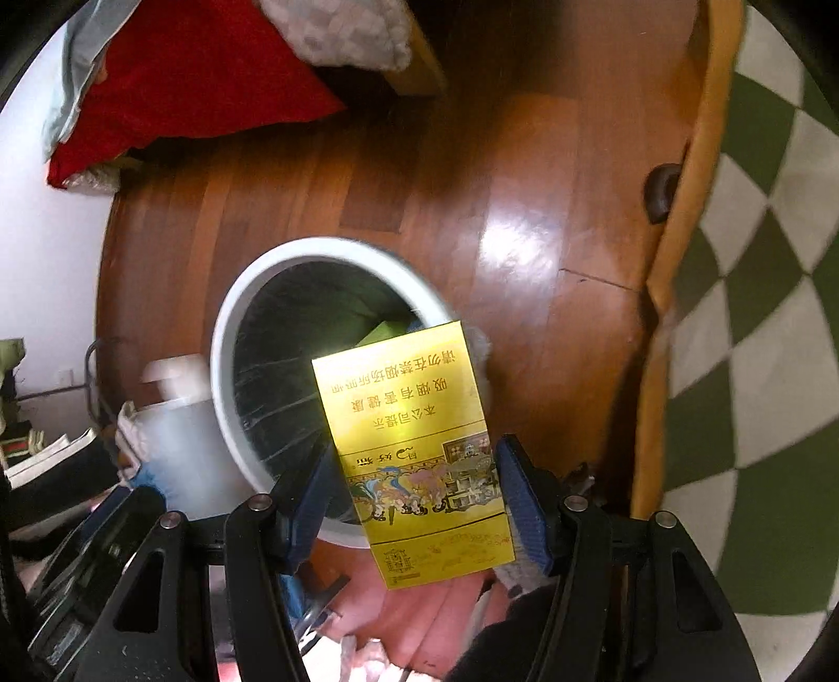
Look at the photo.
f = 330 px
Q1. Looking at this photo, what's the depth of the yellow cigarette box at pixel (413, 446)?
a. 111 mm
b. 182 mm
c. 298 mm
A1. a

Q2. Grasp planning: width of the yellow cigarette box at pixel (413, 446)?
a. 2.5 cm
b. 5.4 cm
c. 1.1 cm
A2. b

